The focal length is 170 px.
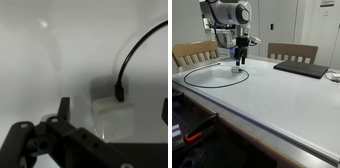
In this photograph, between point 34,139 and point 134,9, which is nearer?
point 34,139

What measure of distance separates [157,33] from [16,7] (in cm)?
14.4

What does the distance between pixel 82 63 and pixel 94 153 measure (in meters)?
0.12

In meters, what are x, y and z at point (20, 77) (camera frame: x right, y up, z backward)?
(-0.065, 0.006, -0.178)

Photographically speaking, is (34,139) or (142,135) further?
(142,135)

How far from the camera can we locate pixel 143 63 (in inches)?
7.73

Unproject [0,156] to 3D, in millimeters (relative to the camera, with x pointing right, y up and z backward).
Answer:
(-41, -35, -83)

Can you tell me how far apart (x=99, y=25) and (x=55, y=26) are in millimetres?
44

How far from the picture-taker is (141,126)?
0.23m

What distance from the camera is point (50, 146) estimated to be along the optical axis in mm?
116

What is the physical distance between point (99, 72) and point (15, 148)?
0.408 feet

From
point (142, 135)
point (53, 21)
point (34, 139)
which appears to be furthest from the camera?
point (142, 135)

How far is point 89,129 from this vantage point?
21.9cm

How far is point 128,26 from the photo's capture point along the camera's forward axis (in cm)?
17.7

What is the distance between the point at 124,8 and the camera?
0.17 meters

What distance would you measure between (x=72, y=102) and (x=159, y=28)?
125 mm

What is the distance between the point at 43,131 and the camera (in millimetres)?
112

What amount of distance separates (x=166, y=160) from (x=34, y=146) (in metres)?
0.08

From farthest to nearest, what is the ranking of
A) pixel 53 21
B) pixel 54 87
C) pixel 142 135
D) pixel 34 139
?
pixel 142 135 > pixel 54 87 > pixel 53 21 > pixel 34 139

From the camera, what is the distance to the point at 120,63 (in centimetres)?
19.1

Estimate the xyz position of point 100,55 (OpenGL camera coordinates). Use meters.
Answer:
(0.018, 0.031, -0.183)

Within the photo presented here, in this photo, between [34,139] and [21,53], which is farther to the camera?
[21,53]

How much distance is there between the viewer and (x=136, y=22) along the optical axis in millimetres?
177
